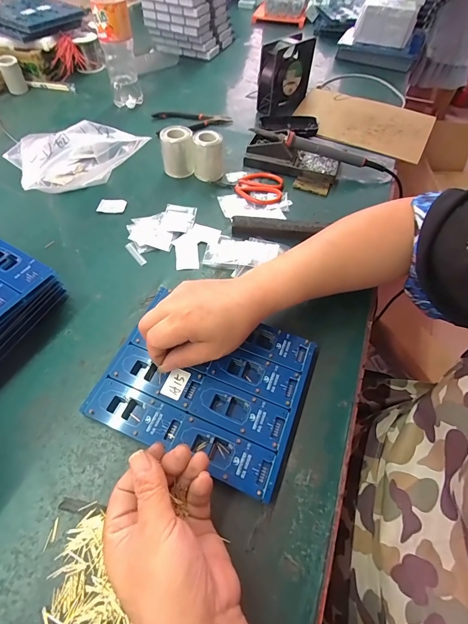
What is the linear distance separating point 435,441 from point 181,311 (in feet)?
0.812

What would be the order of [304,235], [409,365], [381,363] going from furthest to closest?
[381,363] > [409,365] > [304,235]

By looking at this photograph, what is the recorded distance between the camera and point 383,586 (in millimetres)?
279

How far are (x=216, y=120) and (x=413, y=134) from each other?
0.372 metres

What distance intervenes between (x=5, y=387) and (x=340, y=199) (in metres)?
0.518

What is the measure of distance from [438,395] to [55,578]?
13.67 inches

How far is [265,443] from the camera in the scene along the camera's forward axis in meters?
0.317

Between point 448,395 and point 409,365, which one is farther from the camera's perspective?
point 409,365

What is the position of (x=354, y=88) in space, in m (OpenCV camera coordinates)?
(0.297, -0.552, 0.796)

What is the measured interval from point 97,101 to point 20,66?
0.190 metres

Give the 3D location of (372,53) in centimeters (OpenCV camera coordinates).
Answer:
(34.5, -64.6, 80.1)

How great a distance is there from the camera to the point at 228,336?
0.315m

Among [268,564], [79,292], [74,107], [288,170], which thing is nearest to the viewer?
[268,564]

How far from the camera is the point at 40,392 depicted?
1.136ft

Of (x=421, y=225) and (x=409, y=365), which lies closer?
(x=421, y=225)

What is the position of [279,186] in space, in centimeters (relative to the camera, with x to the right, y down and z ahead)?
(7.5, -20.6, 53.6)

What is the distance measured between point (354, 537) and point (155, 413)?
22.5cm

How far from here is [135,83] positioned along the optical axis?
26.48 inches

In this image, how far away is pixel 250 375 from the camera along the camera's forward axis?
14.50 inches

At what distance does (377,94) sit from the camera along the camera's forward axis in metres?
0.791

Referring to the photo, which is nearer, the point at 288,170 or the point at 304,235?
the point at 304,235

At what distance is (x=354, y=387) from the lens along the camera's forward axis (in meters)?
0.366

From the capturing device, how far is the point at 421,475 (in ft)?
0.987
